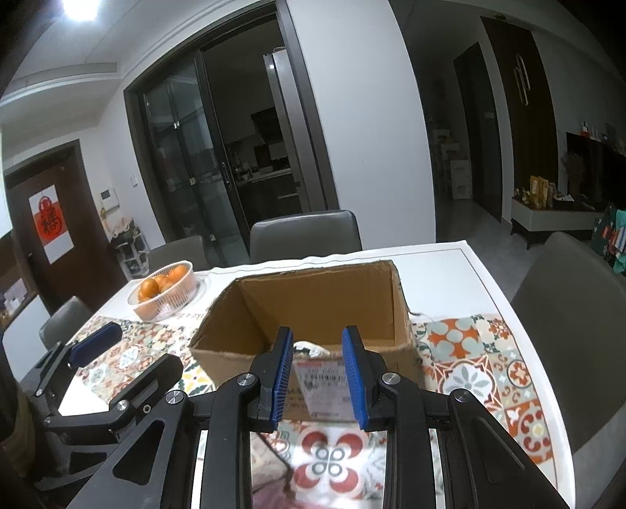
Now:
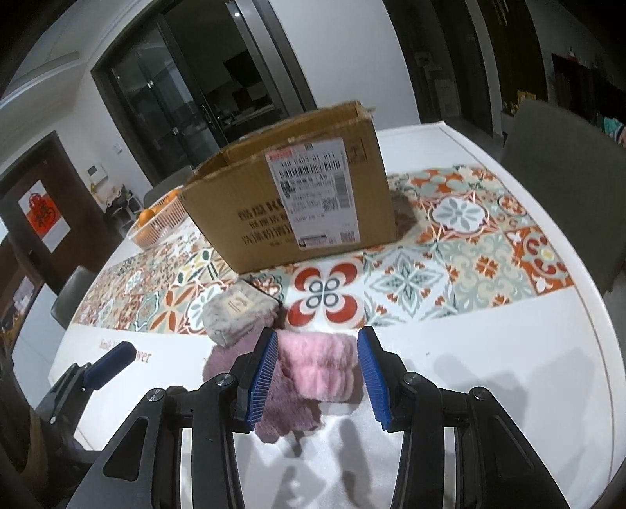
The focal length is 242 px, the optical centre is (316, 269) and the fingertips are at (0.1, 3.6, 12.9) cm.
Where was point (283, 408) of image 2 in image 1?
out of view
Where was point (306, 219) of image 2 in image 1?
[321, 404]
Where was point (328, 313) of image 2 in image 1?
[331, 481]
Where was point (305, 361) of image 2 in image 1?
out of view
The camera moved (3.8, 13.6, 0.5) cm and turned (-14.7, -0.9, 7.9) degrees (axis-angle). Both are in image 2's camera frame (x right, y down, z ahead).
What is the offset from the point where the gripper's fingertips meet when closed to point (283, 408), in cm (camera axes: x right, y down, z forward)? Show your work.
Match in image 1: out of view, so can't triangulate
Estimated depth ≈ 15.6 cm
Right of the camera ≈ -2.5 cm
Down from the camera ≈ 10.2 cm
From the fingertips = (right, down, depth) - fingertips = (-2.5, 10.2, 15.6) - (0.1, 3.6, 12.9) = (-2.6, 6.6, 2.7) cm
Between the fingers? no
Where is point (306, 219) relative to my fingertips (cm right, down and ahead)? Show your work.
Match in image 1: (321, 404)
Lens distortion: too large to triangulate
Estimated depth ≈ 26.1 cm
Right of the camera = (x - centre x) * depth / focal length = (306 - 316) * 26.1 / 242 = -1.1 cm
Down from the camera = (y - centre y) * depth / focal length = (219 - 269) * 26.1 / 242 = -5.4 cm
From the fingertips = (right, down, depth) - fingertips = (-1.1, -5.4, 26.1) - (0.1, 3.6, 12.9) = (-1.2, -9.0, 13.2) cm
Between the fingers? no
